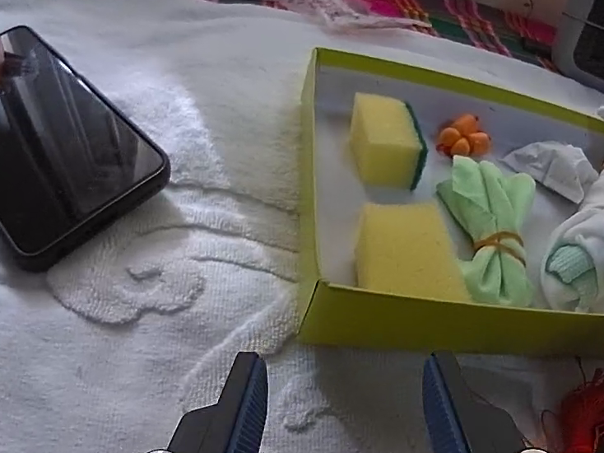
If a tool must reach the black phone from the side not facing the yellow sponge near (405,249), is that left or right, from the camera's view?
Left
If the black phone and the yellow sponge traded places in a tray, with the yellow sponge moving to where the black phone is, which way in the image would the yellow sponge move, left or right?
Left
